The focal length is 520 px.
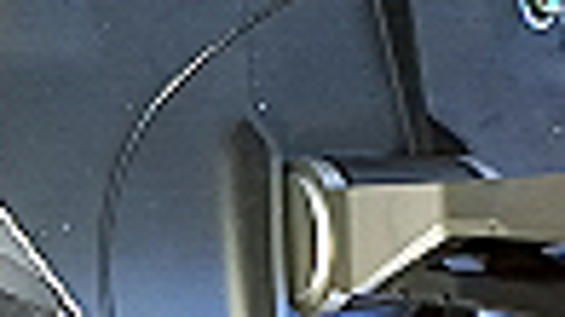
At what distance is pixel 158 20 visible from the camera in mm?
470

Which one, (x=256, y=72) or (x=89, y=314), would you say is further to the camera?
(x=256, y=72)

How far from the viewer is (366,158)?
44.0 cm

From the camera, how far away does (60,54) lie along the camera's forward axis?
42.3 centimetres

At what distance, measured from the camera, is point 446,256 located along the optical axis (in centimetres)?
34.4

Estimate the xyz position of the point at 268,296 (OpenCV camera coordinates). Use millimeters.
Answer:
(-12, 117, 430)

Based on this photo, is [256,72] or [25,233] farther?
[256,72]

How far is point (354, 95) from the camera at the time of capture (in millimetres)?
576

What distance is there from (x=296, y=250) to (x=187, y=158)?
124 mm

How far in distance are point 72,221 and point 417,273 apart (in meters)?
0.262

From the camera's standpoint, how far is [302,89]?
55.0cm

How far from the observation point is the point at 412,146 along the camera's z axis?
579 millimetres

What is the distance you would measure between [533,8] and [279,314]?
0.496 meters

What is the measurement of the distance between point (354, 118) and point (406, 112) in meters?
0.064

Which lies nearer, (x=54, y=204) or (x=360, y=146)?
(x=54, y=204)

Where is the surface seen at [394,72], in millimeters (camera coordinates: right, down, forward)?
(124, -95, 605)

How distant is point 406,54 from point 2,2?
0.409 metres

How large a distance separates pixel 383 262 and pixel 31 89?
11.98 inches

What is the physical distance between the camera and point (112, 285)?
1.297ft

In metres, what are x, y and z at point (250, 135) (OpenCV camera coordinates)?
(-0.030, -0.020, 0.476)

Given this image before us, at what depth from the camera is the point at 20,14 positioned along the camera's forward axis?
418 millimetres
